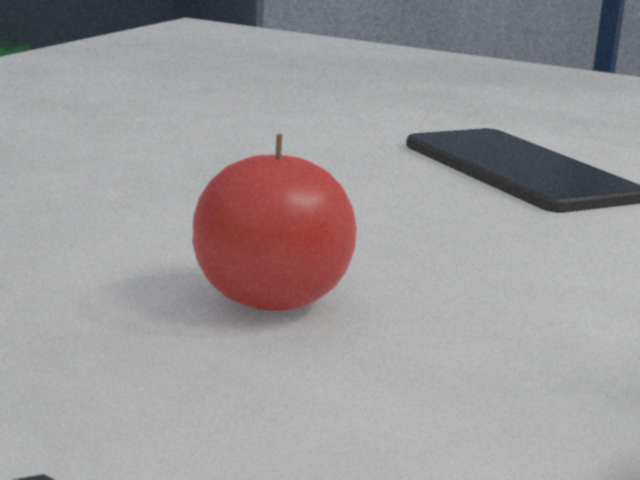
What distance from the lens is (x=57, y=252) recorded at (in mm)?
532

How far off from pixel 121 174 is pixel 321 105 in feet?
0.80

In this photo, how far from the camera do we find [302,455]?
0.37m

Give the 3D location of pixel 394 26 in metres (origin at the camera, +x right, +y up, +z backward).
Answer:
(0.202, 0.580, -3.166)

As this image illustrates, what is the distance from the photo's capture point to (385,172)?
698 mm

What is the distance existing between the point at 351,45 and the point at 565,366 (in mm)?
728

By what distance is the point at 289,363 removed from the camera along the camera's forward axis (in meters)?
0.43

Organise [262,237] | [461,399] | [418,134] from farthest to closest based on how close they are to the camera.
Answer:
1. [418,134]
2. [262,237]
3. [461,399]

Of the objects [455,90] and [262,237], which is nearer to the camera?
[262,237]

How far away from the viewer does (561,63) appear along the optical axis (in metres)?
3.53

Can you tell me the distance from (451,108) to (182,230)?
0.37 m

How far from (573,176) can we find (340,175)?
137 millimetres

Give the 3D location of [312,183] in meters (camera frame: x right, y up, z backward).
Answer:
(-0.003, 0.022, -0.459)

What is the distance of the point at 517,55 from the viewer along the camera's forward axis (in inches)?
134.93

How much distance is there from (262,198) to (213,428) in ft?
0.34

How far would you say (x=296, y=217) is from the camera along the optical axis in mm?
449

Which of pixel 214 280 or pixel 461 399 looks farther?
pixel 214 280

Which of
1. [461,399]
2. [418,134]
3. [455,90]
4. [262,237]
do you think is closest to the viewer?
[461,399]

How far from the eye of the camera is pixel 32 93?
843 mm

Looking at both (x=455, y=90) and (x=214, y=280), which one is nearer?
(x=214, y=280)

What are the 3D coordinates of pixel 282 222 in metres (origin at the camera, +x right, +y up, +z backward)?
(-0.014, 0.007, -0.448)

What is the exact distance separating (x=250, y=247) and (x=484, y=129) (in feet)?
1.23

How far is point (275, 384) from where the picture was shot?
41.7 cm
